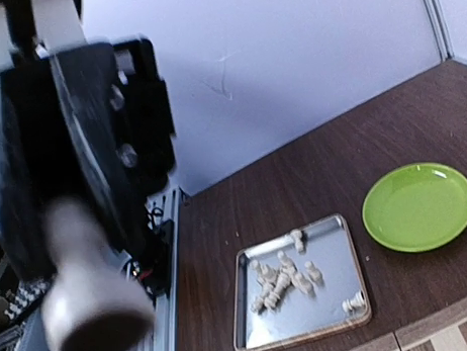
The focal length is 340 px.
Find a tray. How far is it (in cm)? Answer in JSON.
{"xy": [304, 318], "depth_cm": 39.0}
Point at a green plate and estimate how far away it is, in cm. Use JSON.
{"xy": [421, 205], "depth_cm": 40.3}
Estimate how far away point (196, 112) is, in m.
0.700
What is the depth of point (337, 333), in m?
0.352
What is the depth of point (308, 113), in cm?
71.7
